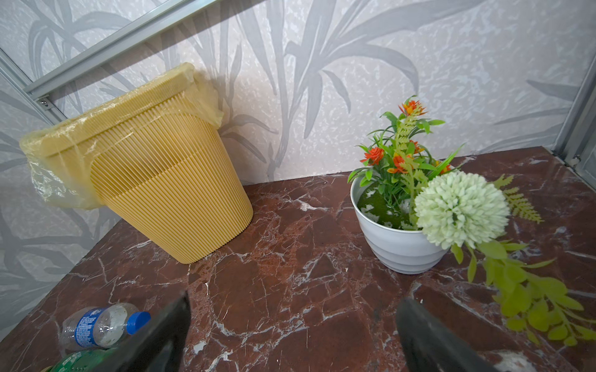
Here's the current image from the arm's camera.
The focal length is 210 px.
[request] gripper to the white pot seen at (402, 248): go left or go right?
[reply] Right.
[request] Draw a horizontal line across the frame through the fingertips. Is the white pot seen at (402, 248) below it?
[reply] No.
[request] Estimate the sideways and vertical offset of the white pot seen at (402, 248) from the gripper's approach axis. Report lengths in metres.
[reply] 0.131 metres to the right / 0.079 metres down.
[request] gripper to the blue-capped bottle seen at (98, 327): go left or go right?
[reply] Left.
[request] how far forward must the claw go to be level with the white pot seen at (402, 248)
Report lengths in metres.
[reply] 0.122 metres.
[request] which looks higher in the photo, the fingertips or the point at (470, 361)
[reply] The fingertips.
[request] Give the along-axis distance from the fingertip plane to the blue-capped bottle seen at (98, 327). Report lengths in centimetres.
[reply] 14.9 centimetres.
